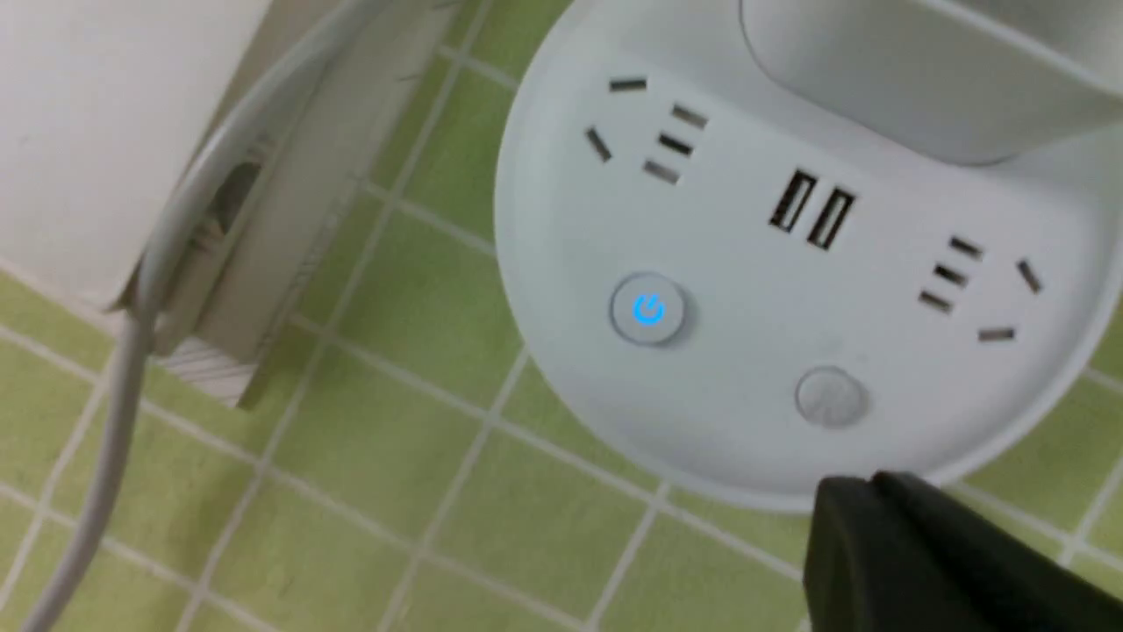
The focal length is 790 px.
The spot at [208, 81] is 37 mm above the work surface.
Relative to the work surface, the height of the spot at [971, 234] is 33 mm.
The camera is 202 mm above the work surface.
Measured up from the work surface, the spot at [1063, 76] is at 88 mm.
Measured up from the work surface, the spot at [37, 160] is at 37 mm.
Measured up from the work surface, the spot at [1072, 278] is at 32 mm.
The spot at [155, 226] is 38 mm above the work surface.
